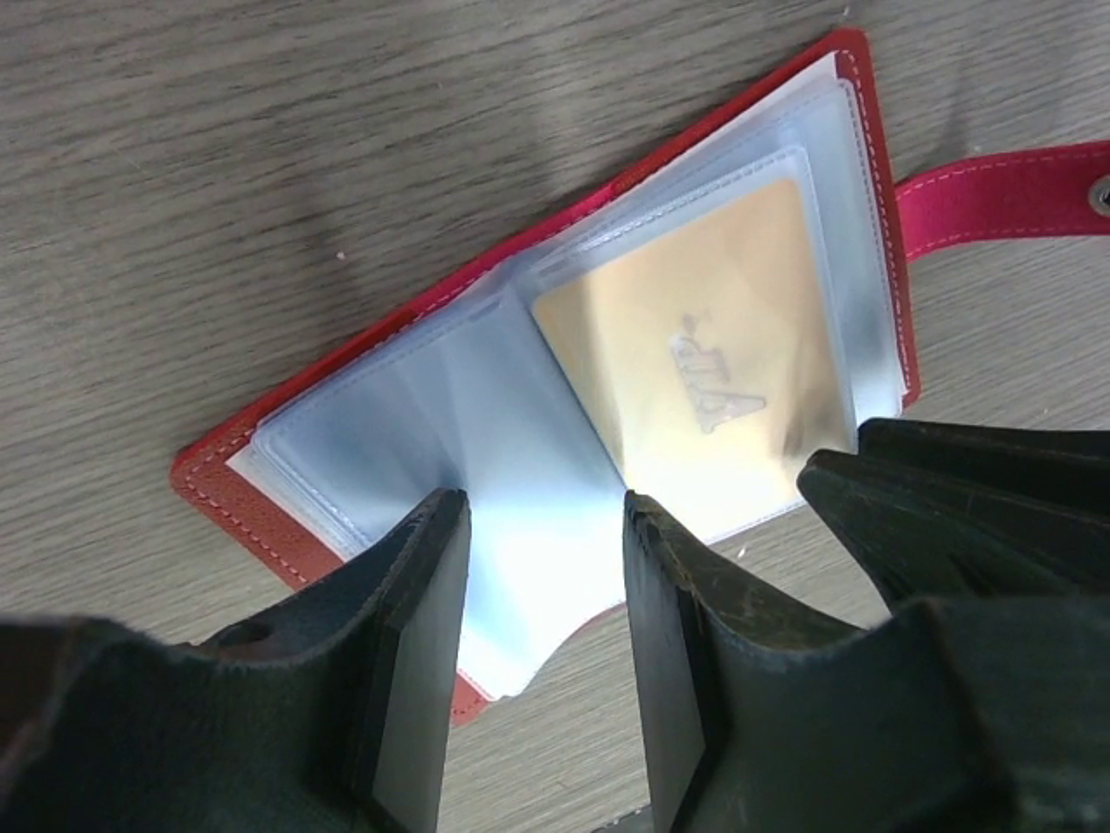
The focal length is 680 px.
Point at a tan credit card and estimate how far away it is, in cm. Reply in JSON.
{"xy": [691, 347], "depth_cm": 14.9}
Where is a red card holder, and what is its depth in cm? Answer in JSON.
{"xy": [202, 476], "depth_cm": 13.2}
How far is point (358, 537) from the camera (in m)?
0.150
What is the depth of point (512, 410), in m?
0.144
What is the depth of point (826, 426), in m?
0.177
